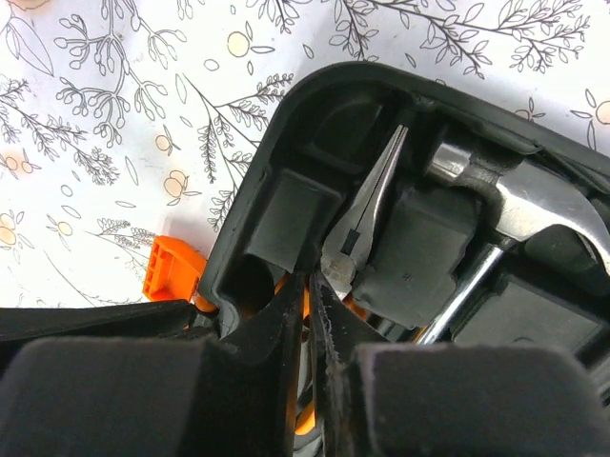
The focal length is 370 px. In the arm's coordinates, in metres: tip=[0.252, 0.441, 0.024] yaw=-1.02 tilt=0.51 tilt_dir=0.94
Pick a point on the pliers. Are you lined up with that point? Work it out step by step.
Pliers: at (367, 224)
Spot straight below the gripper: (317, 253)
Error right in the picture ≈ 0.023 m
Error up in the picture ≈ 0.027 m
Picture right, in the arm's axes = (cos(yaw), sin(yaw)) = (cos(-1.02), sin(-1.02)) = (0.523, -0.852)
Picture up, in the arm's axes = (-sin(yaw), cos(yaw)) = (0.852, 0.523)
Move = error right × picture right + error up × picture up = 0.023 × (0.523, -0.852) + 0.027 × (0.852, 0.523) = (0.035, -0.005) m
Goal = tip + move = (0.252, 0.441) + (0.035, -0.005) = (0.287, 0.436) m
Length of the move = √(0.035² + (-0.005)²) = 0.035 m
Lined up (within 0.02 m)? 0.035 ≥ 0.02, so no
